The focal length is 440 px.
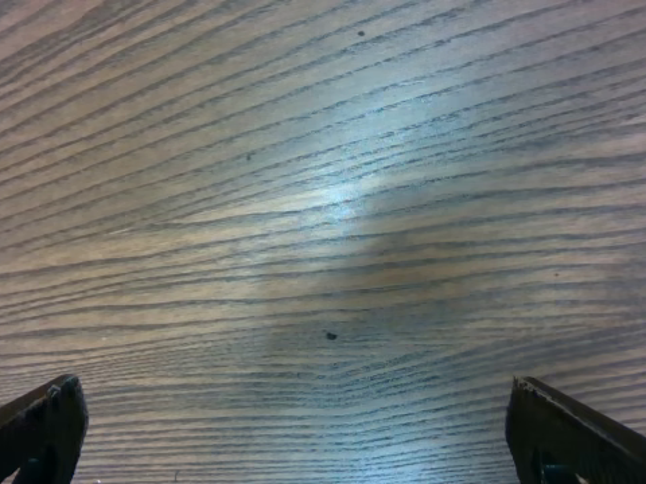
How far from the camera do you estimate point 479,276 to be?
173 millimetres

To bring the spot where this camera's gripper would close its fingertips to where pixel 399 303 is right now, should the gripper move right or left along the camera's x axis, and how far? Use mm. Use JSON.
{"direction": "right", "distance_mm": 37}

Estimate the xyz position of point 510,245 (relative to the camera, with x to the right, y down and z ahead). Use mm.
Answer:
(71, 1, 171)

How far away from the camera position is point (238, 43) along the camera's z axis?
18.0 cm

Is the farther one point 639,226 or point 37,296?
point 37,296

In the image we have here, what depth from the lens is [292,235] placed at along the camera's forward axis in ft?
0.599

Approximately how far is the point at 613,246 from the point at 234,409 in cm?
16.5

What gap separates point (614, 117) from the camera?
0.532 feet

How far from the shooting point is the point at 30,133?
0.647 feet

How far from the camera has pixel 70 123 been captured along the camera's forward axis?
19.4 cm

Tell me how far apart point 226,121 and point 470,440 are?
165mm

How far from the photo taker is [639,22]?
159 mm

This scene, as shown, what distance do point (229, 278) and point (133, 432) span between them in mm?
90

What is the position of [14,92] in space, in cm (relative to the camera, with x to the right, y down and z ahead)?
(-14.8, -7.2, 19.7)

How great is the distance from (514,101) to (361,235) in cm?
7.6

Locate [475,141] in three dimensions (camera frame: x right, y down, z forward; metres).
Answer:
(0.058, -0.038, 0.169)

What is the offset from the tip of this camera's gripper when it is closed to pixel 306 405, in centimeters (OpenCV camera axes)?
(-0.1, 3.6, 9.3)

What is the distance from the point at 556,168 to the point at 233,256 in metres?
0.131

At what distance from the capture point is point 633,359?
0.551ft

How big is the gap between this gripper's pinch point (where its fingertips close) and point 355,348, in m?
0.091

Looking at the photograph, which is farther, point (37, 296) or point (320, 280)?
point (37, 296)

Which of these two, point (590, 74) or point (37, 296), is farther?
point (37, 296)

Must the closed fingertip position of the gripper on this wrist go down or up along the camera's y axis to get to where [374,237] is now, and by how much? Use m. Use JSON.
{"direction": "up", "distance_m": 0.036}

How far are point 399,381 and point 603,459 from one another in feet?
0.375

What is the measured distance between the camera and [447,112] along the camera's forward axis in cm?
17.0
